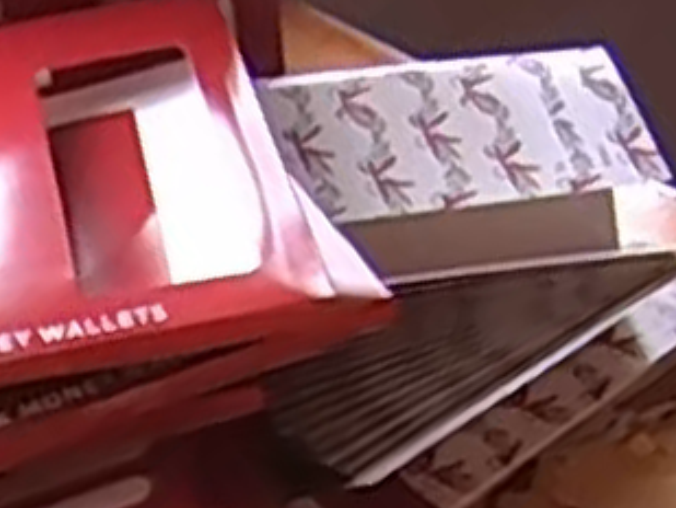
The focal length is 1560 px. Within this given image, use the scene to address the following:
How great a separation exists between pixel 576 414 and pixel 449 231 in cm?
9.5

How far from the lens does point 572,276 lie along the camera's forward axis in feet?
1.977

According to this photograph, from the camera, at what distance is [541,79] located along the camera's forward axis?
660 mm

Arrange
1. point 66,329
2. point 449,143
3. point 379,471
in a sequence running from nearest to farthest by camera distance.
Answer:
point 66,329
point 379,471
point 449,143

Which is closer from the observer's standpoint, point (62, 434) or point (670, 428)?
point (62, 434)

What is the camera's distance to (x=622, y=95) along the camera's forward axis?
65.8 centimetres

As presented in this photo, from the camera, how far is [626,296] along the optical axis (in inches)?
23.89

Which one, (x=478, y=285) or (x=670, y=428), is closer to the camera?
(x=478, y=285)

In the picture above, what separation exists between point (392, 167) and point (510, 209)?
0.050 m

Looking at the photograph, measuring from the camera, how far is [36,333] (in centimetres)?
48.0

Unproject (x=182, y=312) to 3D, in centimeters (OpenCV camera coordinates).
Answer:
(-4.8, 1.8, 48.8)

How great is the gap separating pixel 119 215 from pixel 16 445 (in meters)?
0.112

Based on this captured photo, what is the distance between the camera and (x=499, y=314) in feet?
1.984

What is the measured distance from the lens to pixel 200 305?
0.489 metres

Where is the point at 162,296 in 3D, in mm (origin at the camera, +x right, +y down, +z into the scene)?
(-55, 14, 494)

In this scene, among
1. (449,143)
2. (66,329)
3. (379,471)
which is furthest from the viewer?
(449,143)

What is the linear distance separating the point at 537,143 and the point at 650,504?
15.4 cm

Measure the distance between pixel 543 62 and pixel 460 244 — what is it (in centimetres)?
10.6

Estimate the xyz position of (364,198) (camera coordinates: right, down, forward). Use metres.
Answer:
(0.010, -0.022, 0.608)

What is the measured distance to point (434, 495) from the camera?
60.8 cm

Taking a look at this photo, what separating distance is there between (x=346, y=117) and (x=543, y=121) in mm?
81

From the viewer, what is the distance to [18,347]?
1.569ft

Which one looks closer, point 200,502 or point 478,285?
point 200,502
